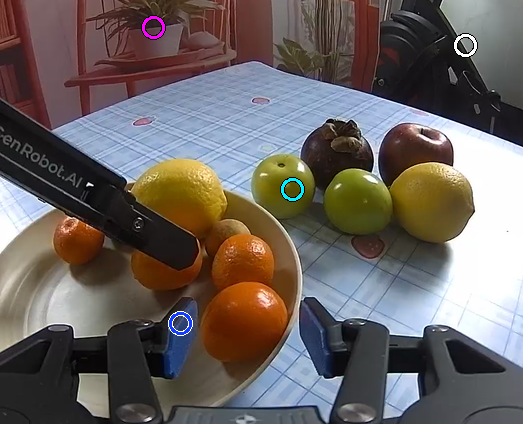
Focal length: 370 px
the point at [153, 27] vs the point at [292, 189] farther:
The point at [153, 27].
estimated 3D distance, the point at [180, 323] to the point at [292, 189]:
0.164 meters.
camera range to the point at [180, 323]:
0.109 meters.
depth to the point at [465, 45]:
1.166 meters.
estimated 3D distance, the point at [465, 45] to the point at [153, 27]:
1.103 meters.
